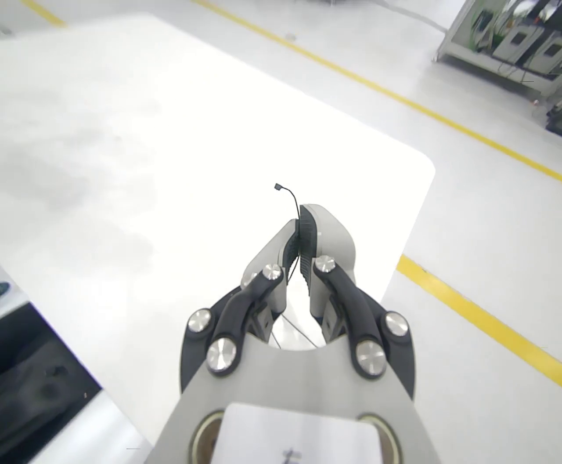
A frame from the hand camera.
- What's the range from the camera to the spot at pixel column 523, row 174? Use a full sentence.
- The distance from the camera to the spot at pixel column 523, row 174 is 147.9 cm.
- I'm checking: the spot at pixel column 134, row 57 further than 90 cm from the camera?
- no
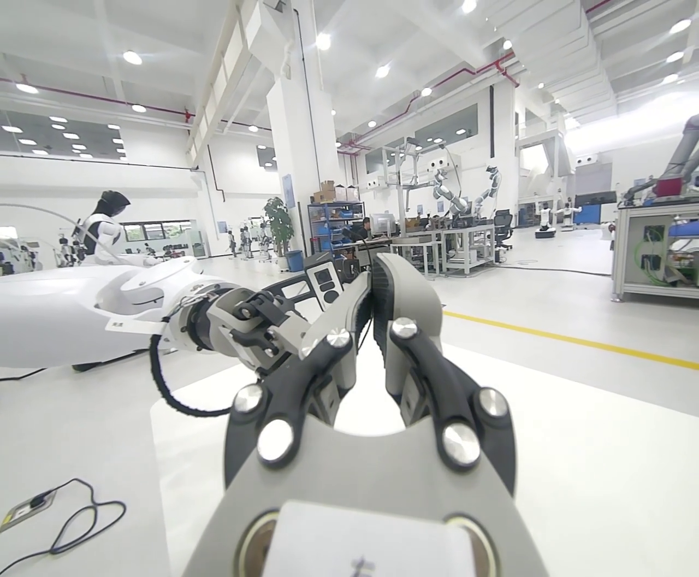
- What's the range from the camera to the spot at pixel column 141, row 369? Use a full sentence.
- The distance from the camera to the spot at pixel column 141, row 369 is 217.1 cm.
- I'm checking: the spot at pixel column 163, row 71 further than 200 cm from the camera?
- yes
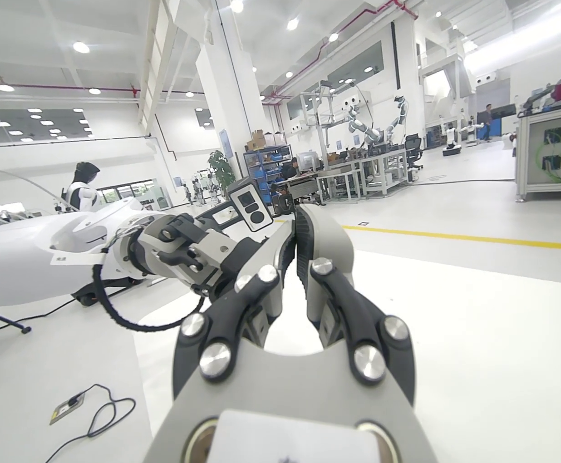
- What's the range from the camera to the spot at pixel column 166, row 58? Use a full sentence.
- The distance from the camera to the spot at pixel column 166, row 58 is 473.1 cm.
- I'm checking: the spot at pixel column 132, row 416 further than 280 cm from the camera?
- no
